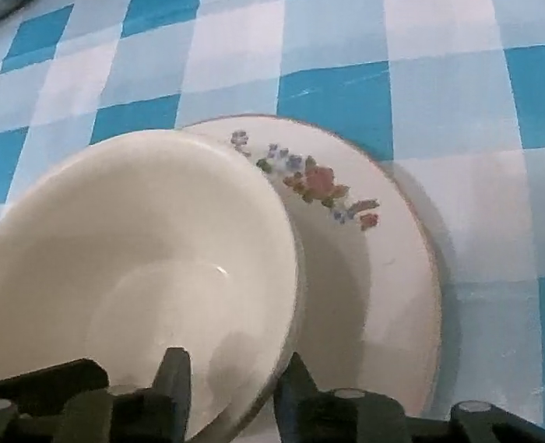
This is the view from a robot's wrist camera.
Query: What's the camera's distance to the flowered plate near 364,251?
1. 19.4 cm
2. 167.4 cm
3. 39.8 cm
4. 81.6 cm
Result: 1
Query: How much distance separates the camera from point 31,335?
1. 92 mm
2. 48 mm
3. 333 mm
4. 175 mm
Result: 4
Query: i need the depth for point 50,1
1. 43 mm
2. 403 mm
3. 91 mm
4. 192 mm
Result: 2
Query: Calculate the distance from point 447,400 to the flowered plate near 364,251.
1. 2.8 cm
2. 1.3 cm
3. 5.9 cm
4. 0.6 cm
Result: 3
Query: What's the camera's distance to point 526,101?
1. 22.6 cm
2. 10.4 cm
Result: 1
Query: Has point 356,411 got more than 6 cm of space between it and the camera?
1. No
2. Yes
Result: 2
